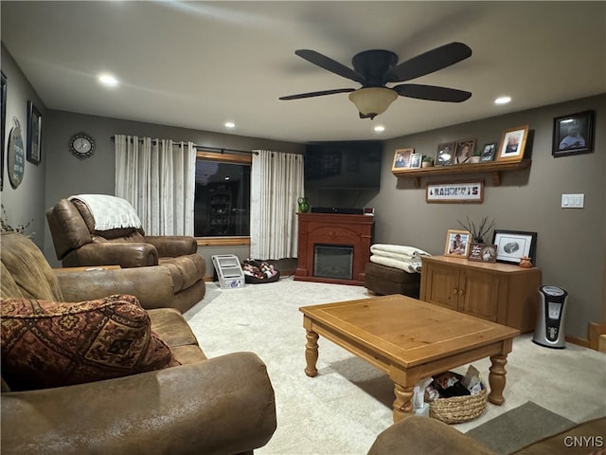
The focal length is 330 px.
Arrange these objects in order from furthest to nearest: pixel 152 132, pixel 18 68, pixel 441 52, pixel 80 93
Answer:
pixel 152 132
pixel 80 93
pixel 18 68
pixel 441 52

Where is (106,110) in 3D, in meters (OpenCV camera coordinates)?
(-2.23, -1.33, 3.78)

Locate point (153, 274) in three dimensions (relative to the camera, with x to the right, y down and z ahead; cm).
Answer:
(-92, 29, 205)

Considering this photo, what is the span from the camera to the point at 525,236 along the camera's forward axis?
335 cm

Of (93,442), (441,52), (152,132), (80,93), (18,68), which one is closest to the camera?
(93,442)

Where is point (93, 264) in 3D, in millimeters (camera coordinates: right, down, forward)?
(-1774, 316, 2820)

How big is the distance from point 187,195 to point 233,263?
44.6 inches

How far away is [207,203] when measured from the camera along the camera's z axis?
4.94m

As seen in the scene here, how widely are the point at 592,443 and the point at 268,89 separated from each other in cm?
293

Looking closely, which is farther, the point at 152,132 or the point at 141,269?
the point at 152,132

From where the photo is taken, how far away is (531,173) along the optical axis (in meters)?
3.32

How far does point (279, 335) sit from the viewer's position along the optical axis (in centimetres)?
287

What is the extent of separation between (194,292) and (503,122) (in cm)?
377

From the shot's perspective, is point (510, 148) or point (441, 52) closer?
point (441, 52)

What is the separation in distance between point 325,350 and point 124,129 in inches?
143

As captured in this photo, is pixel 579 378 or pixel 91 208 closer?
pixel 579 378

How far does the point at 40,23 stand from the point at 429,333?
113 inches

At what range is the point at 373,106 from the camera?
2.22m

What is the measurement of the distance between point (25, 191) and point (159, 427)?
3.24 metres

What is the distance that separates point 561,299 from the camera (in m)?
2.80

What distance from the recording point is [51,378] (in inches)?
30.7

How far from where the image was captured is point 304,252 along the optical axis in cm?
513

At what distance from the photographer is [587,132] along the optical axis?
2.89 meters
